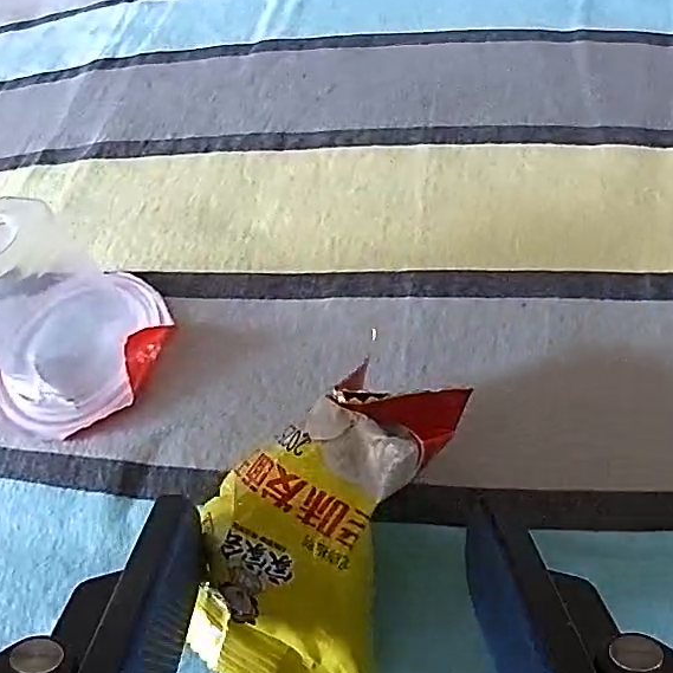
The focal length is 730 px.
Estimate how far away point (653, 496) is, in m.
0.12
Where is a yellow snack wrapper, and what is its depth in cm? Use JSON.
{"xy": [284, 606], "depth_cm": 10.8}
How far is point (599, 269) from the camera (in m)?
0.15
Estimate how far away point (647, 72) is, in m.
0.19
